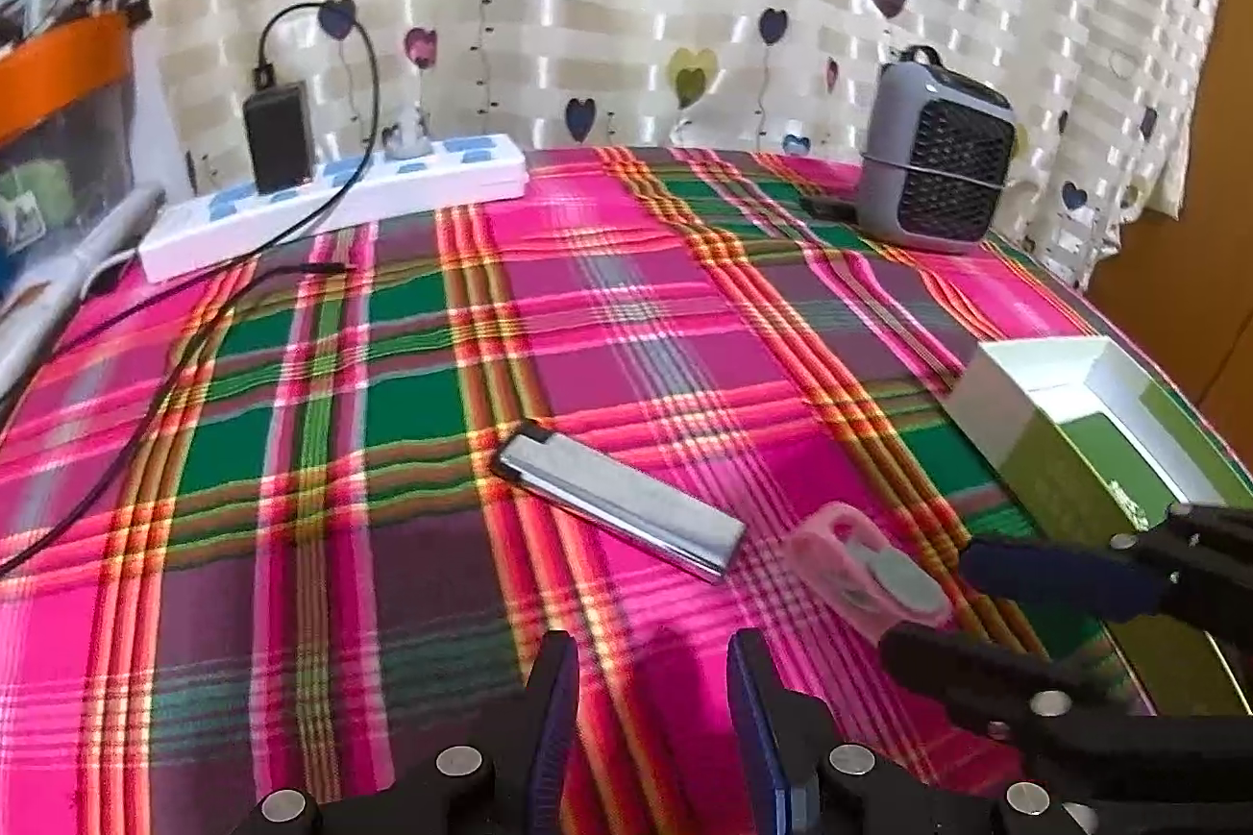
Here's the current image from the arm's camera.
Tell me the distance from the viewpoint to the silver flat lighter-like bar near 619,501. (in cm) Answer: 17.2 centimetres
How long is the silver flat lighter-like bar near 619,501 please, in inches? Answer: 3.1 inches
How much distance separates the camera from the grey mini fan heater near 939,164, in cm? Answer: 30.6 centimetres
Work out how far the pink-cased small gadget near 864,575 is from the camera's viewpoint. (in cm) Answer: 15.1 centimetres
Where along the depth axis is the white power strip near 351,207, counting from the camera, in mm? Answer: 290 millimetres
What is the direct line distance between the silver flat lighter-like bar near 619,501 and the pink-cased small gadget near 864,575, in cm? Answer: 7.2 centimetres
